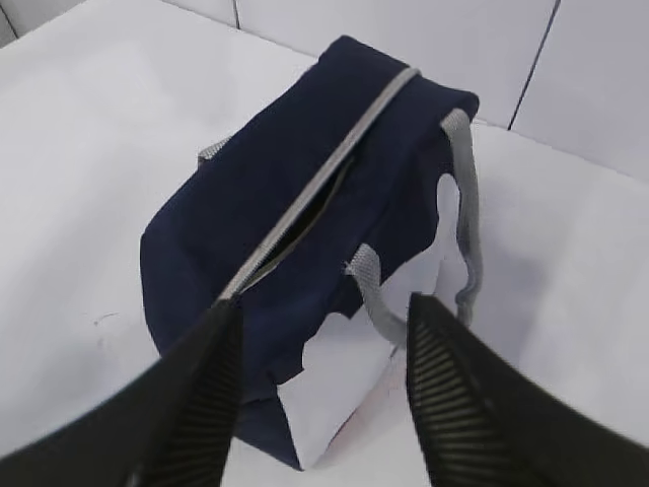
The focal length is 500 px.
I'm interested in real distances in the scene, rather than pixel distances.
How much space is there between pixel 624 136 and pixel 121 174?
537 mm

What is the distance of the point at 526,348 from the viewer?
0.42 m

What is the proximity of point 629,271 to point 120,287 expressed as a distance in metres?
0.47

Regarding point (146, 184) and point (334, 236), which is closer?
point (334, 236)

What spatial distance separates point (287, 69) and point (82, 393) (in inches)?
18.23

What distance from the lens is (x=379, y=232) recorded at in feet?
0.73

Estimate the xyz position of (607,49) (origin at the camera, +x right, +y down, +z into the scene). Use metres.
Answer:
(0.261, -0.163, 0.466)

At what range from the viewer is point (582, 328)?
0.43 metres

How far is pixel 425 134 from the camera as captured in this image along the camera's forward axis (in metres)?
0.25

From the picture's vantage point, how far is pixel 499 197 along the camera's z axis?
20.74 inches

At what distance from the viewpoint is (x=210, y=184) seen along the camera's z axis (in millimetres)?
233

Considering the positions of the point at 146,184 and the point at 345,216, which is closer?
the point at 345,216

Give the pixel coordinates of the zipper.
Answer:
(301, 206)

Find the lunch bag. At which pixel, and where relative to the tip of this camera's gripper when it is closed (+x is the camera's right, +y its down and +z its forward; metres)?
[303, 183], offset (-0.010, -0.045, 0.110)

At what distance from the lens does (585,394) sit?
15.73 inches

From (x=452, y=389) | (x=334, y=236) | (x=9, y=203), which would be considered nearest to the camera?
(x=452, y=389)

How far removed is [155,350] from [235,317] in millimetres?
350

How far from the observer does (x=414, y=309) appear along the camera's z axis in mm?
110

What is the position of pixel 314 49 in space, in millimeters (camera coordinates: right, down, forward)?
(-16, -240, 683)
